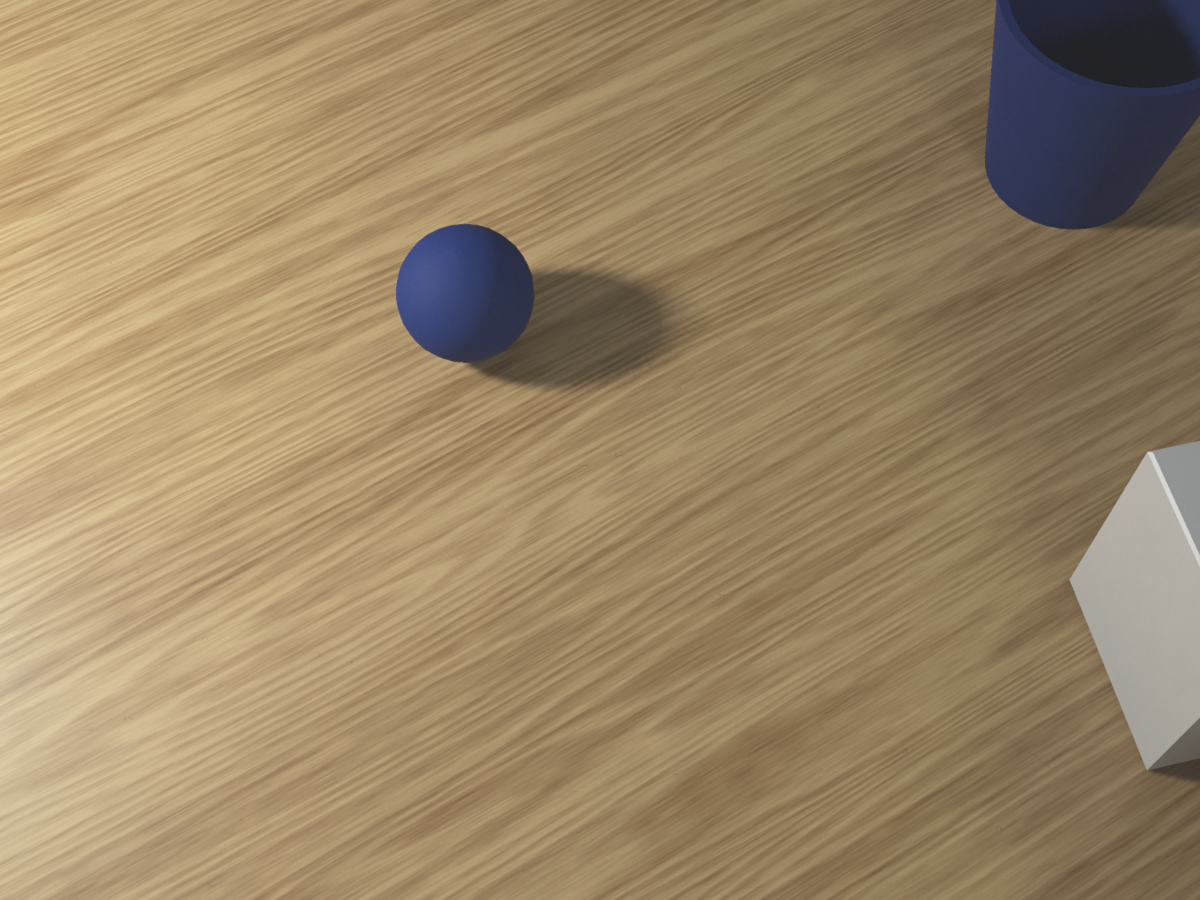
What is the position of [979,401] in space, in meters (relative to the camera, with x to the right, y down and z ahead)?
(0.118, -0.015, 0.466)

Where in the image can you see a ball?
[465, 293]

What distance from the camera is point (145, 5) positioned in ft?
1.830

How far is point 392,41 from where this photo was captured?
54.6 cm

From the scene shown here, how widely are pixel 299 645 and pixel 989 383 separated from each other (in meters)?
0.225

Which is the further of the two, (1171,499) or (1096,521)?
(1096,521)

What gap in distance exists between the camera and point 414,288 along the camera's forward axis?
449 mm

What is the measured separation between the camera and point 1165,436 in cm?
45.9

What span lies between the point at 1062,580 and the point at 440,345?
196 millimetres

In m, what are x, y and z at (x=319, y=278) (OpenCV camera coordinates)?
(-0.093, -0.057, 0.496)

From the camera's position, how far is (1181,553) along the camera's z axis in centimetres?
36.1

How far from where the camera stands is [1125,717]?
16.36 inches

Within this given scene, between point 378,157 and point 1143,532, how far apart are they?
0.931 feet

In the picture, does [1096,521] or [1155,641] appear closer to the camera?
[1155,641]

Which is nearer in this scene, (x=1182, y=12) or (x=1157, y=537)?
(x=1157, y=537)

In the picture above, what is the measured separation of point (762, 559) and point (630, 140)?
16.4cm

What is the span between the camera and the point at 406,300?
0.452m

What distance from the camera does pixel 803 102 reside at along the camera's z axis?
52.7cm
